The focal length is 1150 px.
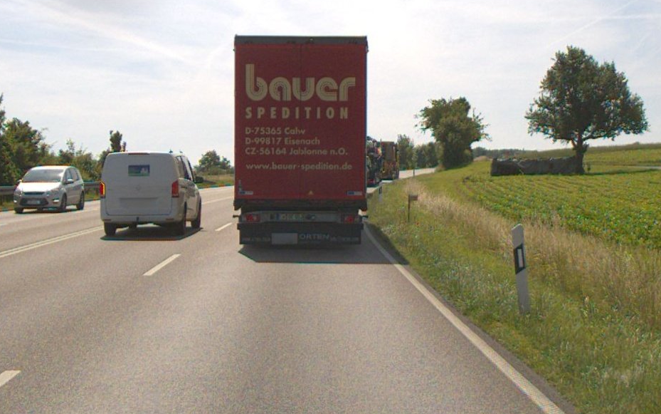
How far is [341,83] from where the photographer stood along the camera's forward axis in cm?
2155

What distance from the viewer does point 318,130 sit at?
2152 cm

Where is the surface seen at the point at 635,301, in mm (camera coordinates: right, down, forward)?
(3420, 1004, 13061)

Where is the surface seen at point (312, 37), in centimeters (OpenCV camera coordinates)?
(-35, -313, 2213)

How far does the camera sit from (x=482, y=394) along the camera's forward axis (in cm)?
801

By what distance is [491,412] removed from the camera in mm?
7430

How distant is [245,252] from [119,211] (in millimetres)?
4715

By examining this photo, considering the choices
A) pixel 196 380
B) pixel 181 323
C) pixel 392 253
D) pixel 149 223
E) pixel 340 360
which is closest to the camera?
pixel 196 380

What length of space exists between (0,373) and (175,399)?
172 cm

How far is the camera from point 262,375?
8.67m

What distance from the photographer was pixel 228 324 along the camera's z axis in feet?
36.8

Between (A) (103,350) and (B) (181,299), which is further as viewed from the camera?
(B) (181,299)

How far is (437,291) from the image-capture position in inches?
579

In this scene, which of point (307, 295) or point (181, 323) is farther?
point (307, 295)

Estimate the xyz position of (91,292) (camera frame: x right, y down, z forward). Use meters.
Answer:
(-3.00, 1.02, 14.36)

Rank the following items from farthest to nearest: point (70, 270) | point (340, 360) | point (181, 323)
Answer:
point (70, 270) > point (181, 323) > point (340, 360)

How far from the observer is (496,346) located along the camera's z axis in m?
10.2

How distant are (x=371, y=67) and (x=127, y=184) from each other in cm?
637

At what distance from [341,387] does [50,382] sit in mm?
2107

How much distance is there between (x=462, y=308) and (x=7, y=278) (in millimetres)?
6725

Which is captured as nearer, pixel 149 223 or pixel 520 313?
pixel 520 313

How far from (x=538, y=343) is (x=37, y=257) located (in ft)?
39.6

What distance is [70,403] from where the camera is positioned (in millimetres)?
7577
